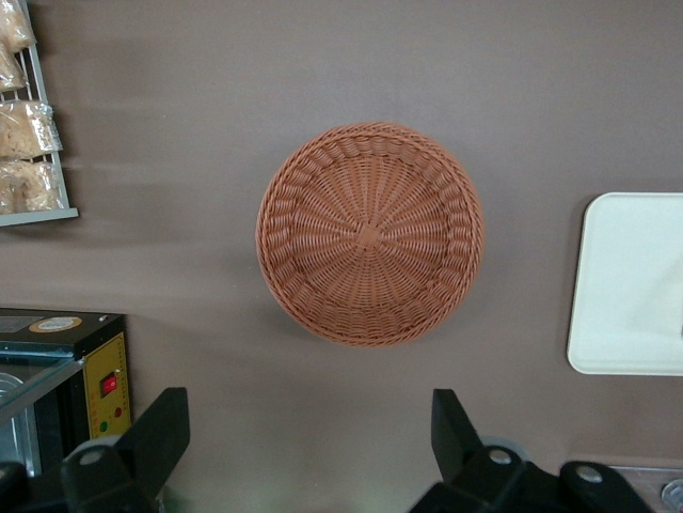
What's the range from the camera to the spot at pixel (146, 358)? Give it in centimeters.
64.1
nearer the camera? the spot at pixel (274, 441) or the spot at pixel (300, 104)
spot at pixel (300, 104)
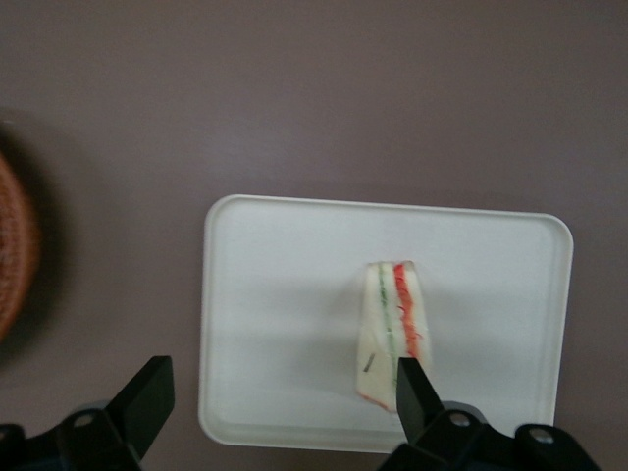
What's the range from the camera to the spot at pixel (302, 158)? Give it in centimeters.
39.1
